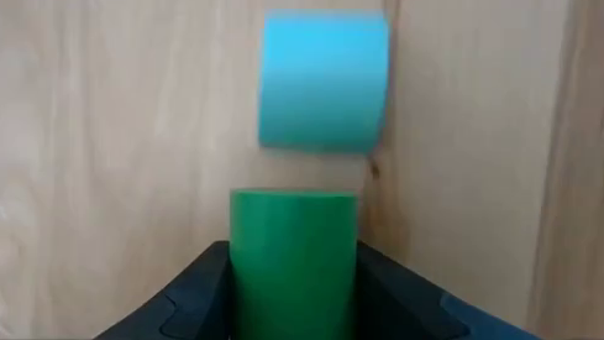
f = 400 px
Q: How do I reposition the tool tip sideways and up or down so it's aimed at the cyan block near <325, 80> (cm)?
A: 0.8 centimeters to the right and 4.9 centimeters up in the gripper's own frame.
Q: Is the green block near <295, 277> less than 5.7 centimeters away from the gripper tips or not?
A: yes
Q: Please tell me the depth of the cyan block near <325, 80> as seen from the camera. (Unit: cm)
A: The cyan block near <325, 80> sits about 9.1 centimeters away.
